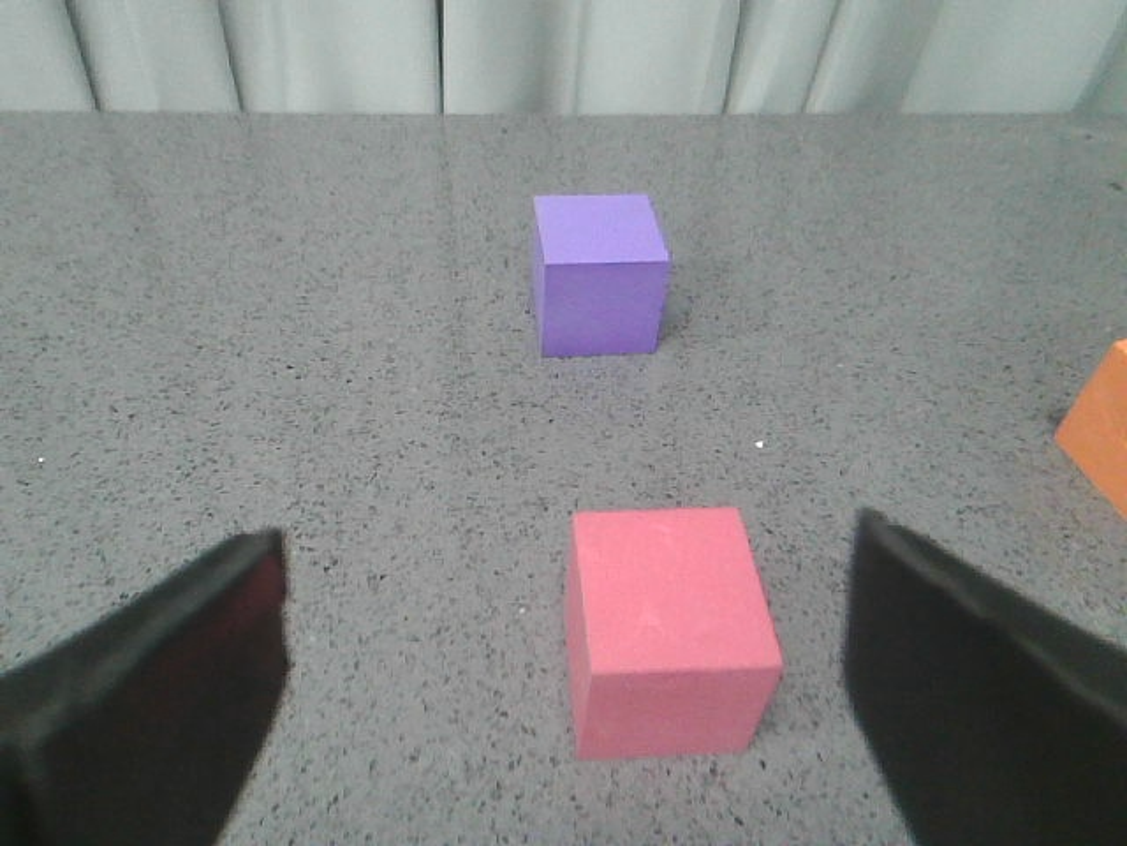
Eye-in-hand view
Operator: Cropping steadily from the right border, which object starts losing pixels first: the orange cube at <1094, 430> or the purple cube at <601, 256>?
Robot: The orange cube
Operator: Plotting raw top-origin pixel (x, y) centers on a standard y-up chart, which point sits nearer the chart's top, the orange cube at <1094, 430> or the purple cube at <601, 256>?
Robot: The orange cube
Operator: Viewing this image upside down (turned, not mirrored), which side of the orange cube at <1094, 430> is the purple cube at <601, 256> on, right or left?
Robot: Right
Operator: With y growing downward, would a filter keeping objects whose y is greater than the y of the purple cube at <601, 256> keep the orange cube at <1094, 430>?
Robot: Yes
